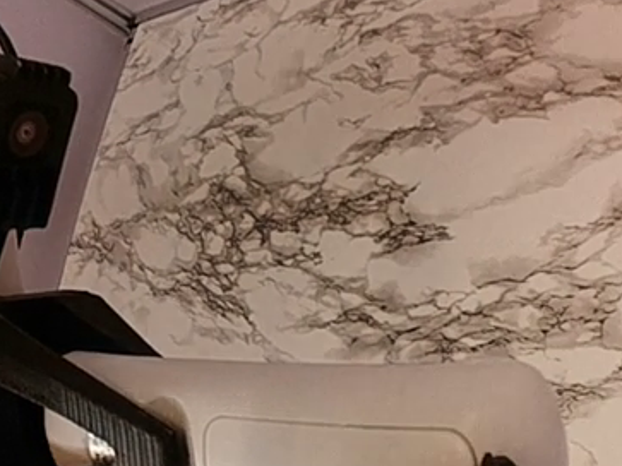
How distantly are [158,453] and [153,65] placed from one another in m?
0.738

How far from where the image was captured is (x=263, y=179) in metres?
0.593

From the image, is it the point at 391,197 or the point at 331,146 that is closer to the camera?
the point at 391,197

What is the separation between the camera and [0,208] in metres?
0.167

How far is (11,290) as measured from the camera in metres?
0.191

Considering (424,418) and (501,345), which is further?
(501,345)

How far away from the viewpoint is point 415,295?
1.502 feet

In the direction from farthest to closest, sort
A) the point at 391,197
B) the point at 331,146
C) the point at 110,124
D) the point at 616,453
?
the point at 110,124, the point at 331,146, the point at 391,197, the point at 616,453

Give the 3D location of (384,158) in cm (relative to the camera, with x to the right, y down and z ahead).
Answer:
(6.5, -6.5, 51.2)

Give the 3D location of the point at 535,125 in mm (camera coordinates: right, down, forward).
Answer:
(176, -82, 435)

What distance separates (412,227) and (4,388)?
379 millimetres

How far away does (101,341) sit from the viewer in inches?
6.90

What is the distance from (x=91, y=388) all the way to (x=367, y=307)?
36.0 centimetres

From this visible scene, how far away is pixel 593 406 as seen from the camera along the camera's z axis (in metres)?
0.354

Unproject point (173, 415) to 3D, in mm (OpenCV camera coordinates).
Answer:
(-32, 43, 133)

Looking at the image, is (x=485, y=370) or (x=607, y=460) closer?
(x=485, y=370)

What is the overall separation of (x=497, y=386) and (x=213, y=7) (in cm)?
73.0

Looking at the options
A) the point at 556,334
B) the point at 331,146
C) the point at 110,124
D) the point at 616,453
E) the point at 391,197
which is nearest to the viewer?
the point at 616,453

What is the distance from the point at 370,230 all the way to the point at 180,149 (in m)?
0.295

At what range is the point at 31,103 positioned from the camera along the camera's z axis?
0.165 m

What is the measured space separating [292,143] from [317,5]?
167 millimetres

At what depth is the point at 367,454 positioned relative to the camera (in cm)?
11.0

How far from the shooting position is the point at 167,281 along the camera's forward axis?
0.633 meters
